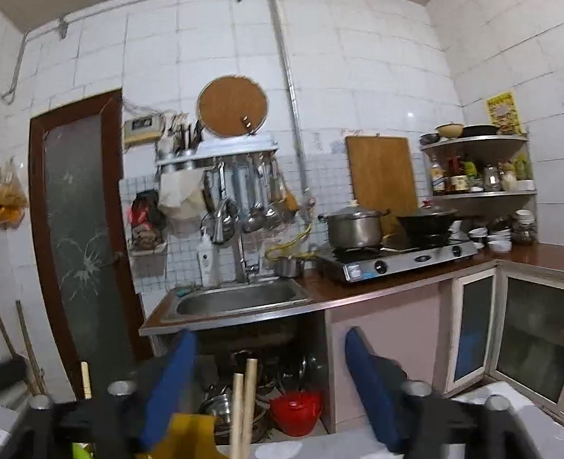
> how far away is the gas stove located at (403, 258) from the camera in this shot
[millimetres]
1057 millimetres.
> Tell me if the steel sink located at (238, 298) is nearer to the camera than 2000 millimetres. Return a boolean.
True
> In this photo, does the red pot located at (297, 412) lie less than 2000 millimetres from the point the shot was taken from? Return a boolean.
True
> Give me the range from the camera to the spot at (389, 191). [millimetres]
1571 millimetres.
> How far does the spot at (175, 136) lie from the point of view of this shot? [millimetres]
1322 millimetres.
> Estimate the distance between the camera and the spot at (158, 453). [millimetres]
163 millimetres.
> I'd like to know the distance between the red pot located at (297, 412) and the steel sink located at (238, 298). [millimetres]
519 millimetres.
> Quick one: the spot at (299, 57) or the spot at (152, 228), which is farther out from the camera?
The spot at (299, 57).
